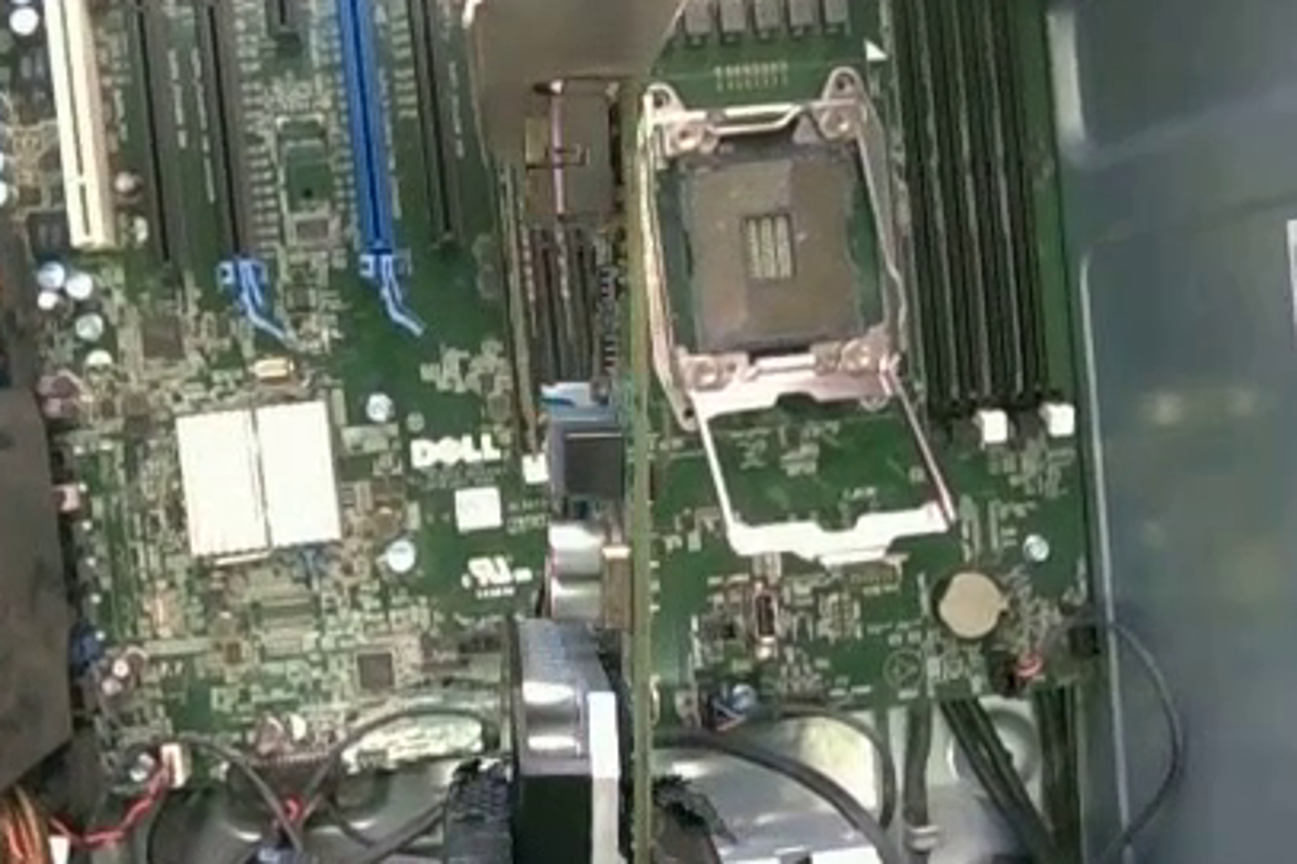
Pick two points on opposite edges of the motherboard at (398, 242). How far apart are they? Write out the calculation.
Real size: about 30.4 cm
Edge pixels: (35, 279), (1053, 177)
Size in pixels = sqrt((1053 - 35)^2 + (279 - 177)^2) = 1023 px
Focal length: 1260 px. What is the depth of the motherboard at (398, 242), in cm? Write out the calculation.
Distance from the camera = focal length * real size / size in pixels = 1260 * 30.4 / 1023 = 37.4 cm
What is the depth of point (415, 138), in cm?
37.1
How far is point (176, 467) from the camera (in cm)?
37.2
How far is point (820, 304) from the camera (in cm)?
37.6
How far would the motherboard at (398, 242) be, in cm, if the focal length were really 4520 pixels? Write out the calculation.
Distance from the camera = focal length * real size / size in pixels = 4520 * 30.4 / 1023 = 134.3 cm
